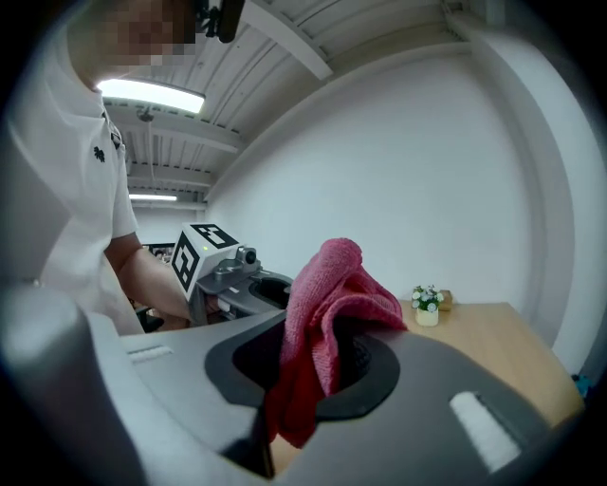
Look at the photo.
the point at column 190, row 277 or the point at column 202, row 125 nearer to camera
[A] the point at column 190, row 277 [B] the point at column 202, row 125
=> [A] the point at column 190, row 277
distance from camera to the point at column 192, row 261?
[A] 33 cm [B] 53 cm [C] 20 cm [D] 13 cm
=> [D] 13 cm
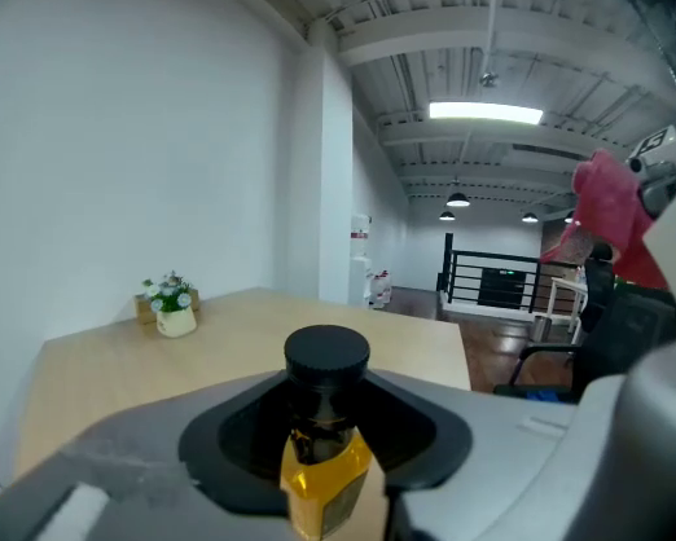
the point at column 280, row 250 or the point at column 355, row 366 nearer to camera
[A] the point at column 355, row 366 [B] the point at column 280, row 250
=> [A] the point at column 355, row 366
distance from camera to the point at column 203, row 152?
[A] 66 cm [B] 143 cm [C] 31 cm
=> [A] 66 cm
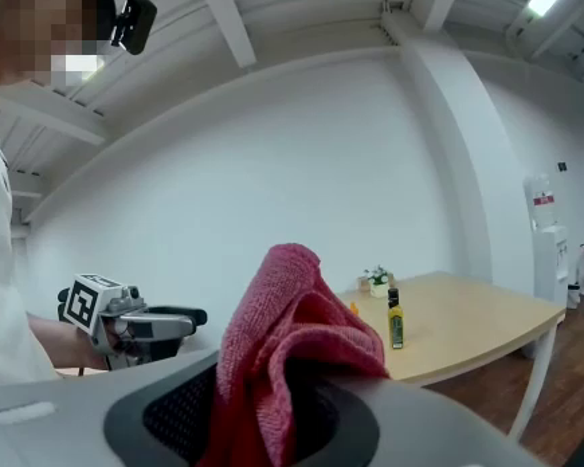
the point at column 159, row 333 or the point at column 361, row 313 nearer to camera
[A] the point at column 159, row 333 [B] the point at column 361, row 313
=> [A] the point at column 159, row 333
distance from camera to the point at column 189, row 160?
[A] 323 cm [B] 75 cm [C] 156 cm [D] 36 cm
=> [C] 156 cm
